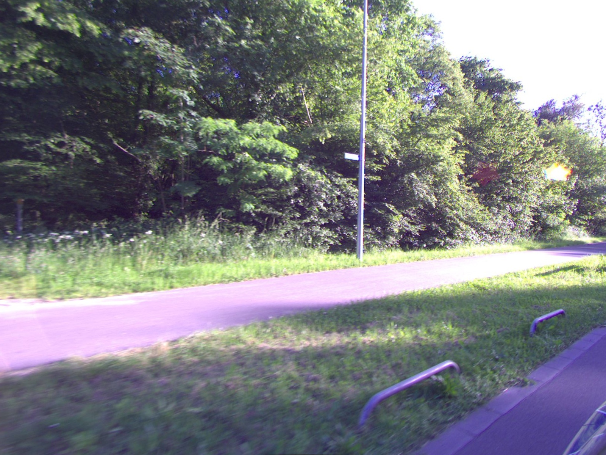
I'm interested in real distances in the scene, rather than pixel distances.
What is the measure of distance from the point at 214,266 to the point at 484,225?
13503 mm

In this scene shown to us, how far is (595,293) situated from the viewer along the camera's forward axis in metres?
7.79

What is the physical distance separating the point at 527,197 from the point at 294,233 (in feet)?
52.1

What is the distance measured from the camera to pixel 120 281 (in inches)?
286

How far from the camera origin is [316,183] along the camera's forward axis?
11.4 metres

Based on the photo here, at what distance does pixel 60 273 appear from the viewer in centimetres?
768

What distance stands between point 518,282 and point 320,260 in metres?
4.83

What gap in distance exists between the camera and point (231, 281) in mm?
7978

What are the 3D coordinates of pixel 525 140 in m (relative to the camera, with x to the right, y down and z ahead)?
(12.90, -4.83, 21.61)

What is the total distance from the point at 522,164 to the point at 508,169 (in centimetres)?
137

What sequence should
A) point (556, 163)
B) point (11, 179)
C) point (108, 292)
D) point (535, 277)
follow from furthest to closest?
1. point (556, 163)
2. point (11, 179)
3. point (535, 277)
4. point (108, 292)

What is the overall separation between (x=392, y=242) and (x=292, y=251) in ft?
15.4

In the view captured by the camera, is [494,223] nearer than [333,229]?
No

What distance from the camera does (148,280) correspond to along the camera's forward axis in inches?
291

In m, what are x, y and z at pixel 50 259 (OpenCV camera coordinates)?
(-5.49, 0.67, 8.24)

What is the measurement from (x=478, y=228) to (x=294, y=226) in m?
9.69

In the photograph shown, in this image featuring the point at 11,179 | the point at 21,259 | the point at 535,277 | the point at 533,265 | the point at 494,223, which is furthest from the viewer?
the point at 494,223

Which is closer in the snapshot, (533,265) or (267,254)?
(267,254)

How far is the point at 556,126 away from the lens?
3352 centimetres

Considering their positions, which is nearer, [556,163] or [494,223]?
[494,223]

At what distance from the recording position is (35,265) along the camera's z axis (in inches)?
312

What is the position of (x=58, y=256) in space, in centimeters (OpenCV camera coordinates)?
(-556, 63, 861)

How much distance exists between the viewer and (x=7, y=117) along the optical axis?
12.4 m
